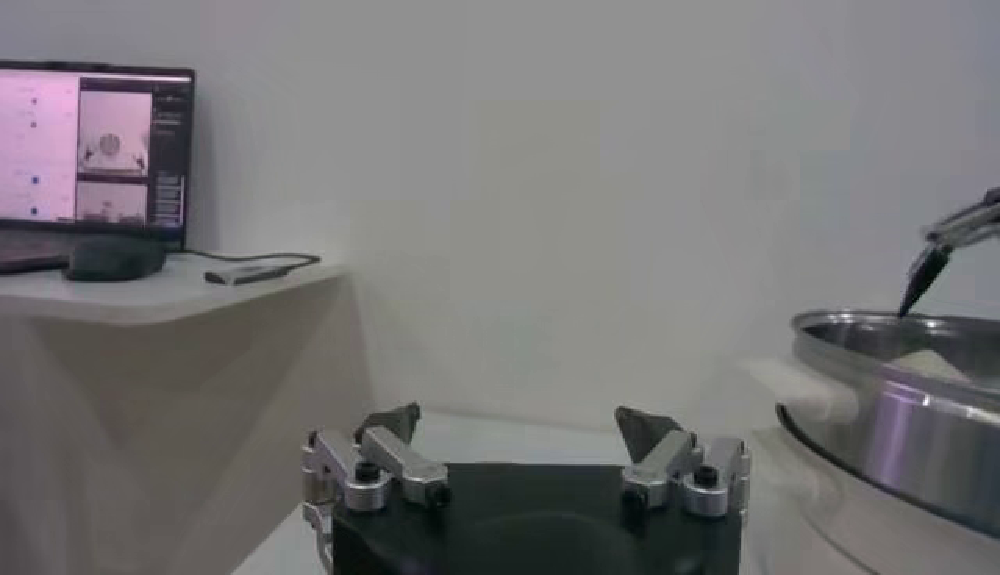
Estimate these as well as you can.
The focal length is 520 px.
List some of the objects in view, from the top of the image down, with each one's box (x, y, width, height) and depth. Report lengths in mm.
- laptop: [0, 61, 195, 212]; 710 mm
- black computer mouse: [64, 236, 102, 45]; 487 mm
- silver metal pot: [780, 311, 220, 227]; 273 mm
- white electric cooker: [744, 311, 256, 264]; 292 mm
- white food piece: [892, 350, 80, 33]; 407 mm

